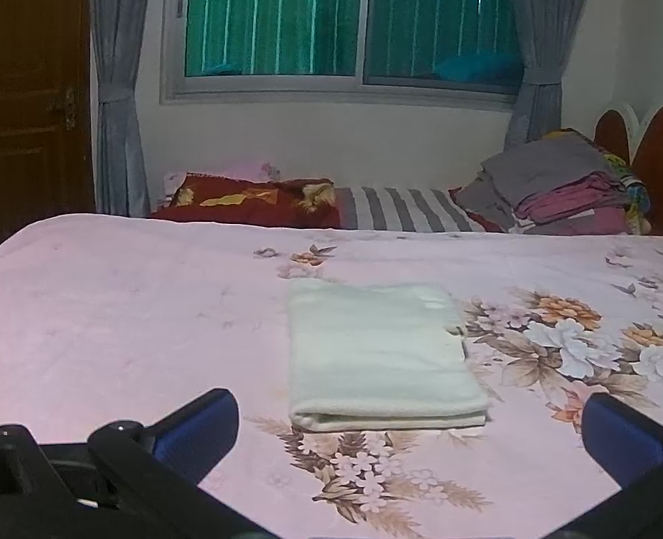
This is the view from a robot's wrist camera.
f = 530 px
(1) What's the range from the camera to the surface at (217,107)?
Solution: The z-distance from the camera to the surface at (217,107) is 2.19 m.
(2) Out of the surface at (42,77) and the surface at (255,346), which is closer in?
Solution: The nearer to the camera, of the surface at (42,77) and the surface at (255,346), is the surface at (255,346).
(3) The surface at (283,107) farther than the surface at (130,258) by?
Solution: How much farther the surface at (283,107) is than the surface at (130,258) from the camera: 1.43 m.
(4) Is the surface at (212,143) out past 1 m from the camera? (Y/N)
Solution: Y.
